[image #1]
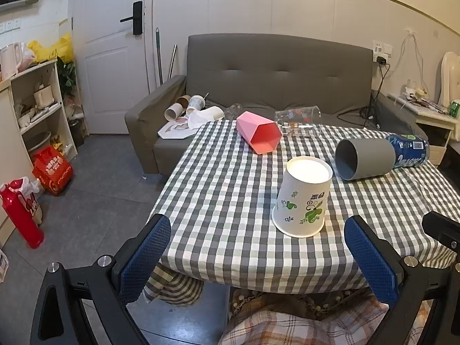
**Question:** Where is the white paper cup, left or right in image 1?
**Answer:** Right.

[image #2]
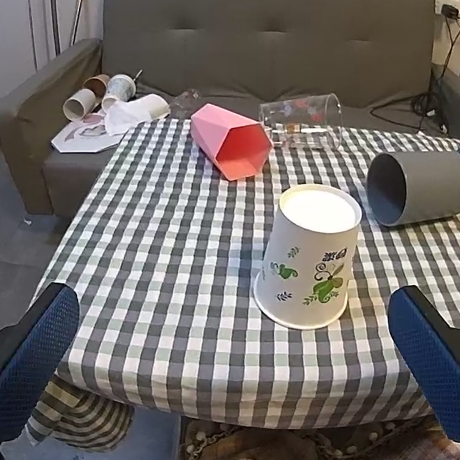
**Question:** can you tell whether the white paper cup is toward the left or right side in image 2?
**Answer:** Right.

